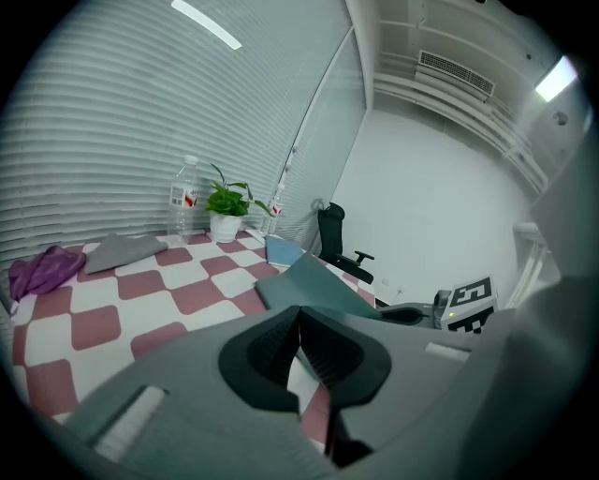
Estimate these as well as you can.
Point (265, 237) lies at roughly 0.580 m from the camera.
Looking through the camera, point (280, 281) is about 0.326 m away.
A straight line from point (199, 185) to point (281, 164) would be 0.422 m long.
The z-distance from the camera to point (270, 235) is 0.607 m.
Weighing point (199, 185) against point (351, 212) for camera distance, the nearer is point (199, 185).
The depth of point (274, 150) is 0.592 m.
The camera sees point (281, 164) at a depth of 0.676 m.
